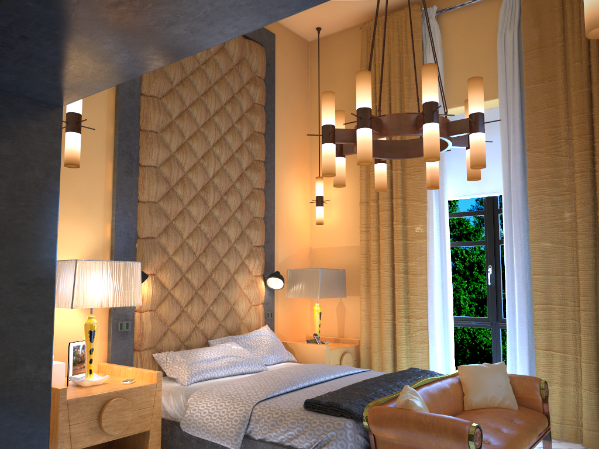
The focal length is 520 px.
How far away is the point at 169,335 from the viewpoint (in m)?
4.26

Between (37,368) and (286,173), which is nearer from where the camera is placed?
(37,368)

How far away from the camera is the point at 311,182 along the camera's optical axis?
6.10 m

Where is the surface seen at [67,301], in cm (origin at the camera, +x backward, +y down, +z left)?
(-313, 40, 140)

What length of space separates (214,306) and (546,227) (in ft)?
9.70

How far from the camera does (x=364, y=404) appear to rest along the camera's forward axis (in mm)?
3029

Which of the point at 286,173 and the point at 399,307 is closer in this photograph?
the point at 399,307

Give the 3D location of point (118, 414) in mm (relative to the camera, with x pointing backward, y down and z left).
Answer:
(-3142, 1084, 1097)

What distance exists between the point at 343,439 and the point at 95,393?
149 centimetres

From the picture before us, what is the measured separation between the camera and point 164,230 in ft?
14.1

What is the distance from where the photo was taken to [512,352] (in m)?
4.53

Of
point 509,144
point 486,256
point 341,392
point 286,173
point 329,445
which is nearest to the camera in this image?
point 329,445

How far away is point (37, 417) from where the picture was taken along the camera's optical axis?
2.25m

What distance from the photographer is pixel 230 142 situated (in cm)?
497

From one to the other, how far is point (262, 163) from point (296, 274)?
1191 millimetres

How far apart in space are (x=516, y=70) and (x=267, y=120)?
244cm

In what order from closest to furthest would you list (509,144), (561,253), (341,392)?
(341,392) < (561,253) < (509,144)

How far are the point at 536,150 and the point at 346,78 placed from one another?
2.34 m

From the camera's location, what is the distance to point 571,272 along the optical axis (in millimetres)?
4246

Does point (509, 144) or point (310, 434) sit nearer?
point (310, 434)

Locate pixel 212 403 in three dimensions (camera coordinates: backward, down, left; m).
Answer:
(-3.39, 1.10, 0.57)

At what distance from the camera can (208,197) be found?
4.69 m

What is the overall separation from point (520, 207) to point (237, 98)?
2.83 meters
